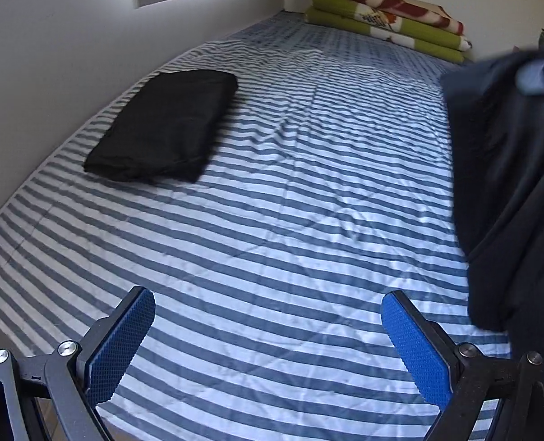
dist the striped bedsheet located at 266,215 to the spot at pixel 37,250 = 0.31 m
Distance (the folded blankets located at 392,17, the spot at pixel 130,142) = 1.45 m
